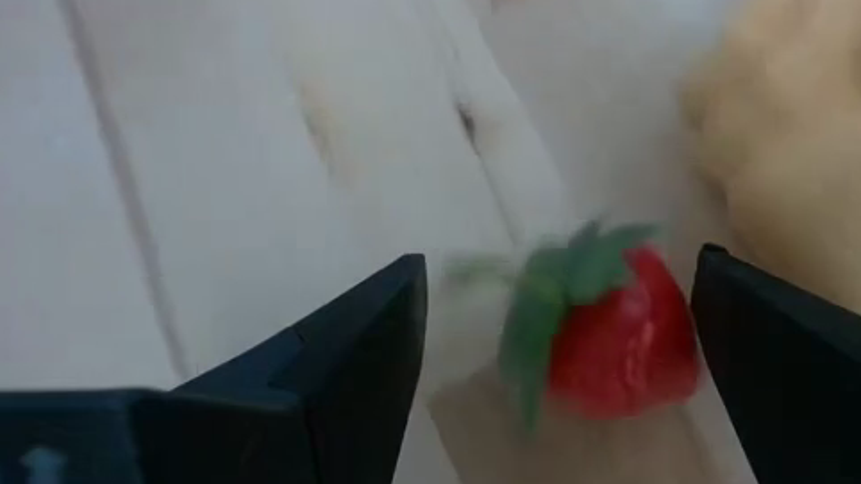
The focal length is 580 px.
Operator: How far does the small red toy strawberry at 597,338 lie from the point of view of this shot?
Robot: 4.0 inches.
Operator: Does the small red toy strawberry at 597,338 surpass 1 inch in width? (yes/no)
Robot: Yes.
